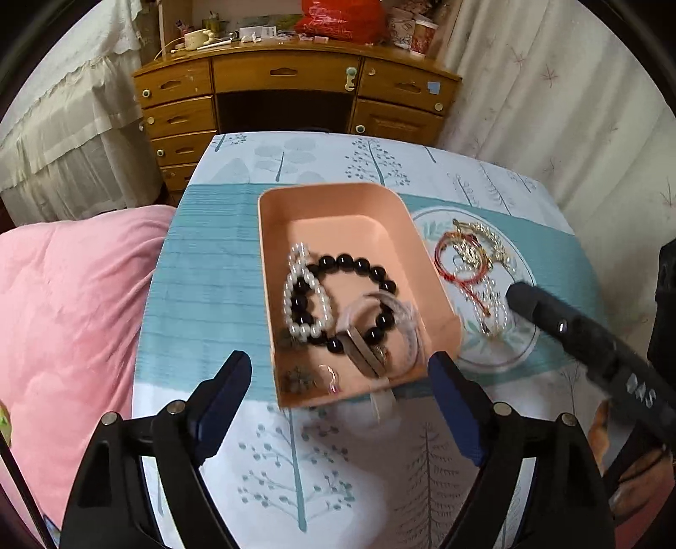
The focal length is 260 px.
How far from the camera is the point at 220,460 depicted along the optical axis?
0.145 meters

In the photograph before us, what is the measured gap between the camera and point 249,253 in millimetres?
231

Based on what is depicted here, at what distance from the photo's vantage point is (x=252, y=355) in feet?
0.618

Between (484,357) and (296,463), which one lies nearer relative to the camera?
(296,463)

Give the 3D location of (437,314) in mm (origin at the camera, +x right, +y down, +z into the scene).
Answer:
(79, 22, 194)

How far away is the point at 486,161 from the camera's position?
23.05 inches

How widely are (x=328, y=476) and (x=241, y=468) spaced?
63 mm

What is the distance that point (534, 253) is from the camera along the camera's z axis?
11.41 inches

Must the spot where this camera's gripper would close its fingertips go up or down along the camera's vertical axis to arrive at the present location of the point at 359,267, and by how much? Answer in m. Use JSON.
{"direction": "up", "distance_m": 0.051}

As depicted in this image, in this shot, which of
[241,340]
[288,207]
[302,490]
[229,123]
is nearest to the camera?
[302,490]

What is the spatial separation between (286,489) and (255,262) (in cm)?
19.2

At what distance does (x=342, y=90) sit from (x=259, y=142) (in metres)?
0.587

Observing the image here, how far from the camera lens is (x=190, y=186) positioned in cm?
26.6

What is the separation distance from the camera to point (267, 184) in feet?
0.912

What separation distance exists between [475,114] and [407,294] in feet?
2.482

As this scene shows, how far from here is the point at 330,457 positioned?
158 mm

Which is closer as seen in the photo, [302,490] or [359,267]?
[302,490]

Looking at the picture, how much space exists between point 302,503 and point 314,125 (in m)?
1.002

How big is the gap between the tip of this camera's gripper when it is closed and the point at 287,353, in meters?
0.070

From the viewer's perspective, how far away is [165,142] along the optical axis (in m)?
0.773

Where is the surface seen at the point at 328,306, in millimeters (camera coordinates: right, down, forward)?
(-6, 15, 197)

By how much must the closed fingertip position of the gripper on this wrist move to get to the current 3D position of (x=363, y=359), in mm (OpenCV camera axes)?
(18, 14, 36)

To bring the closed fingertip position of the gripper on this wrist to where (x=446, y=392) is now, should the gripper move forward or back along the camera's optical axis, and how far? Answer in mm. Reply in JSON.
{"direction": "back", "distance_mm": 39}

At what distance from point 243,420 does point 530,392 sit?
26.8 centimetres

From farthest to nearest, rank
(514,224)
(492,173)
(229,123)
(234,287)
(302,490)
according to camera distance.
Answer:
(229,123), (492,173), (514,224), (234,287), (302,490)

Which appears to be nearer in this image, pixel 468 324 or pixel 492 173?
pixel 468 324

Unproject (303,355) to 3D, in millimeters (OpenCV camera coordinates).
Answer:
(-25, 52, 191)
